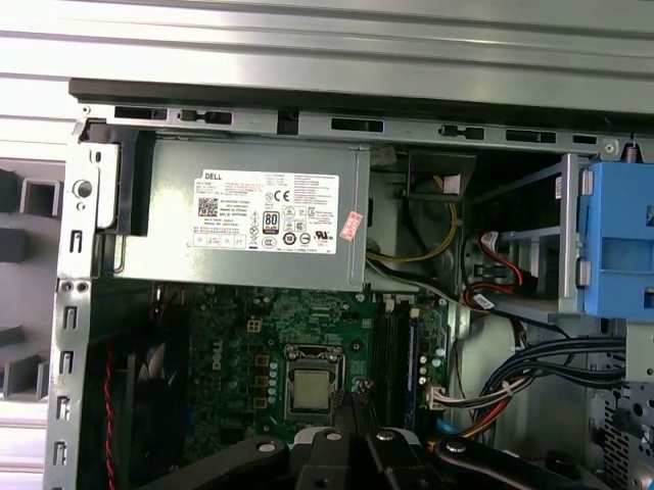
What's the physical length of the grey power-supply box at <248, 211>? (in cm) 11.6cm
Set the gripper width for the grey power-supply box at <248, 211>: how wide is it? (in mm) 78mm
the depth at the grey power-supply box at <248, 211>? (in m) 0.216m
